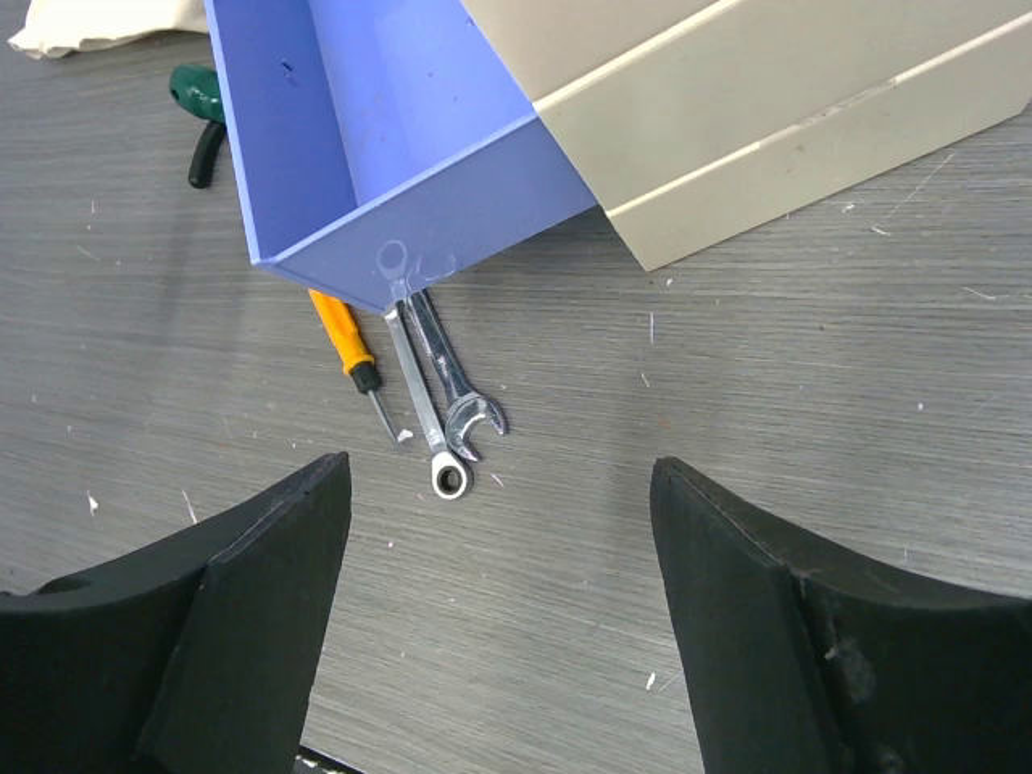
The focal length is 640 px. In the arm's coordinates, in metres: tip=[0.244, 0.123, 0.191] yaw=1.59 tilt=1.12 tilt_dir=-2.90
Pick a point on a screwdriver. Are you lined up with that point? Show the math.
Screwdriver: pixel (360, 363)
Where the gripper would land if lowered straight down: (651, 496)
Gap right in the image ~ -0.163 m
Gap up in the image ~ 0.078 m
Image right, in the arm's axes = (cos(yaw), sin(yaw)) = (cos(1.59), sin(1.59)) = (-0.019, 1.000)
Image up, in the arm's axes = (-sin(yaw), cos(yaw)) = (-1.000, -0.019)
Move = gap right * image right + gap up * image up = -0.163 * (-0.019, 1.000) + 0.078 * (-1.000, -0.019) = (-0.075, -0.164) m
Target = tip + move = (0.244, 0.123) + (-0.075, -0.164) = (0.169, -0.041) m
Distance to move = sqrt((-0.075)**2 + (-0.164)**2) = 0.180 m
Lined up (within 0.02 m)? 0.180 >= 0.02, so no
